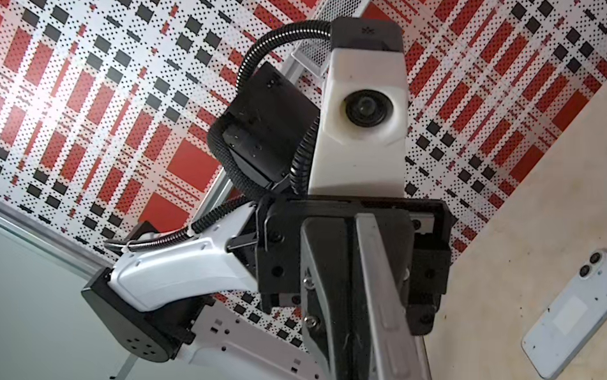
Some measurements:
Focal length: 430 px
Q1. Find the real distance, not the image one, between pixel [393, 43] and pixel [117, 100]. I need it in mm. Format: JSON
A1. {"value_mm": 717}

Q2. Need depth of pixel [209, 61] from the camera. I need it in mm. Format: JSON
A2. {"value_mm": 757}

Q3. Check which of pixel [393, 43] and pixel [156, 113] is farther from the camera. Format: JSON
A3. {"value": "pixel [156, 113]"}

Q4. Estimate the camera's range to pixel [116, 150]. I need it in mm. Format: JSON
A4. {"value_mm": 830}

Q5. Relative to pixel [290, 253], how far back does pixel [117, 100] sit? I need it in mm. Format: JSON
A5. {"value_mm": 585}

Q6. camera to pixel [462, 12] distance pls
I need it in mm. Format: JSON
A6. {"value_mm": 678}

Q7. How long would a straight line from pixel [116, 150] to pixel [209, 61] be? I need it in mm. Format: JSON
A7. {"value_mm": 226}

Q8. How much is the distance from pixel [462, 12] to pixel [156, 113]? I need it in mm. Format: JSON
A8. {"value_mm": 540}

